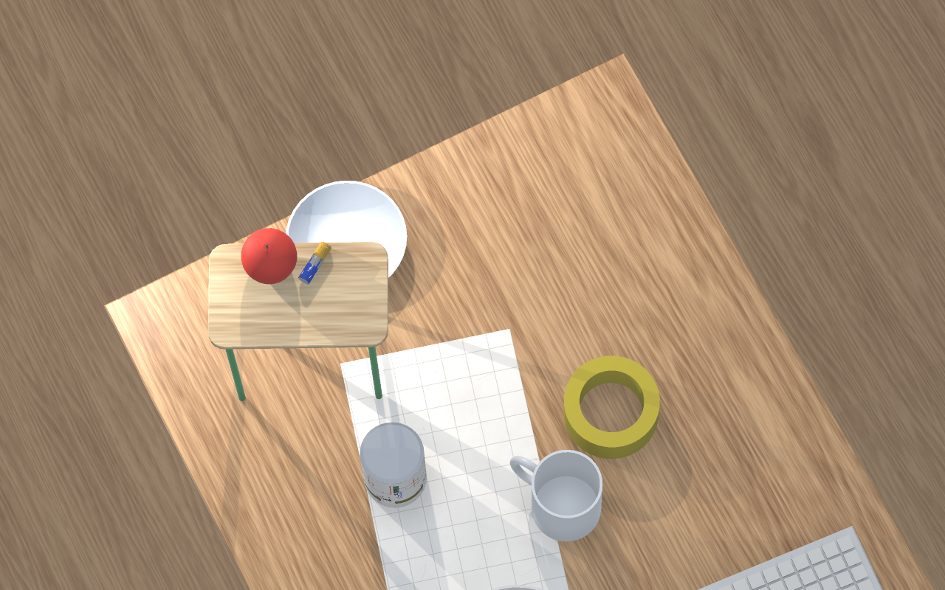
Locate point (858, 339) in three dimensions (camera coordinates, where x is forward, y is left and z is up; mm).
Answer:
(5126, -571, -66)

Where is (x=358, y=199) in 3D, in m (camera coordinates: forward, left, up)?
(4.189, 0.138, 0.116)

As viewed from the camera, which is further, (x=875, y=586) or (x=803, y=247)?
(x=803, y=247)

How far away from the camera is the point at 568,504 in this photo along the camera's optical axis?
407.2 cm

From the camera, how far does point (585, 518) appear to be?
3.984 m

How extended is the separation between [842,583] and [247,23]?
1681 millimetres

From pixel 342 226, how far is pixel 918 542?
1.238 meters

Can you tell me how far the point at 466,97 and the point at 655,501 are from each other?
132.5 centimetres

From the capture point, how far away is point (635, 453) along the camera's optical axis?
409.5 centimetres

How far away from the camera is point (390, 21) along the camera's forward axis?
208.93 inches

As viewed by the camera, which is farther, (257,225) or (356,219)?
(257,225)

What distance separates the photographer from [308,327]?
153.94 inches

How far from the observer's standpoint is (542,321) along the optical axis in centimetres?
415.1

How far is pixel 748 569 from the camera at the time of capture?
13.231 ft

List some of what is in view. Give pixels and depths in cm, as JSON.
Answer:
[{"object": "battery", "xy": [314, 262], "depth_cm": 392.0}]

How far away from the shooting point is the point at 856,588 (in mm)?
4022

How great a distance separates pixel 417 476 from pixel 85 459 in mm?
1199
